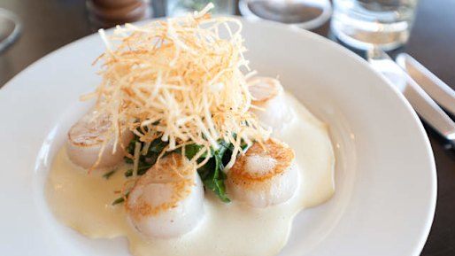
the seared scallop at (166, 199) real width (millimeters)	42
camera-to-cream sauce distance (millimeters)	431
